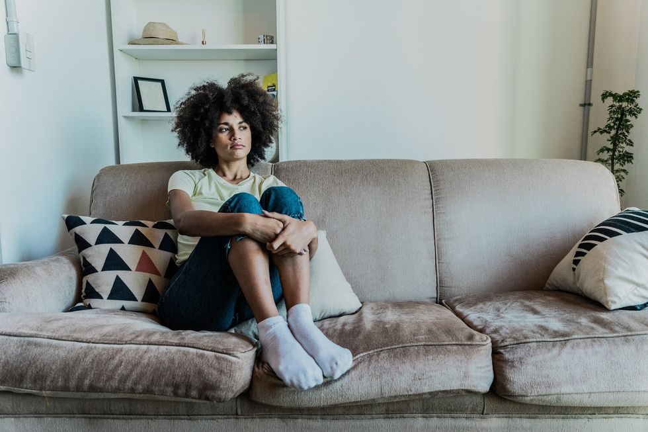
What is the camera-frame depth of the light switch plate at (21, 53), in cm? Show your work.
Opposite edges: (21, 31), (21, 68)
Real size parallel to the image plane ≈ 12.7 cm
Size in the image = 68 - 31 = 37 px
Focal length ≈ 470 px
Distance = focal length * real size / size in the image = 470 * 12.7 / 37 = 161.3 cm
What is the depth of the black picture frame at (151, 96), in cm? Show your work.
Opposite edges: (135, 108), (171, 108)
Real size parallel to the image plane ≈ 18.7 cm
Size in the image = 171 - 135 = 36 px
Distance = focal length * real size / size in the image = 470 * 18.7 / 36 = 244.1 cm
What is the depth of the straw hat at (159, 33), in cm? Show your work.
Opposite edges: (128, 43), (183, 43)
Real size parallel to the image plane ≈ 27.0 cm
Size in the image = 183 - 128 = 55 px
Distance = focal length * real size / size in the image = 470 * 27.0 / 55 = 230.7 cm
